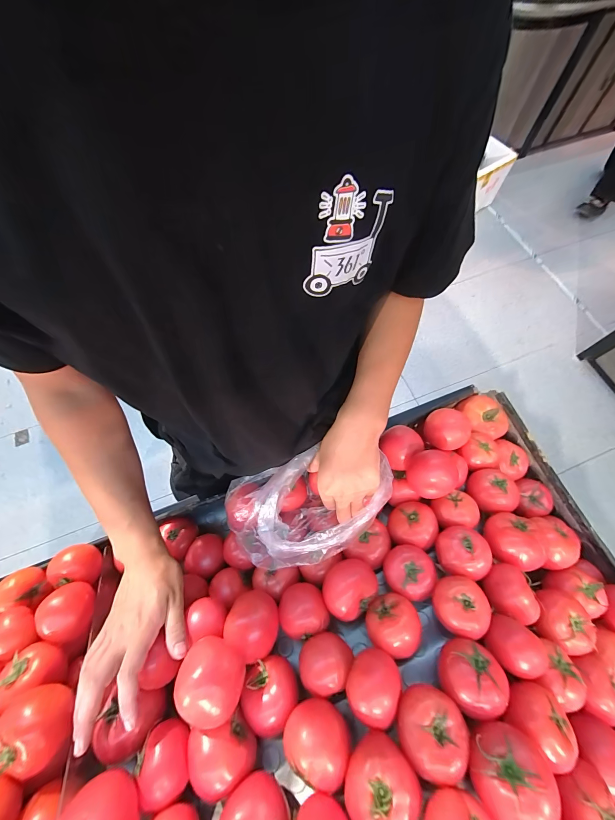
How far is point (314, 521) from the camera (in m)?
0.387
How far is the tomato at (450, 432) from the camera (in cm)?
51.9
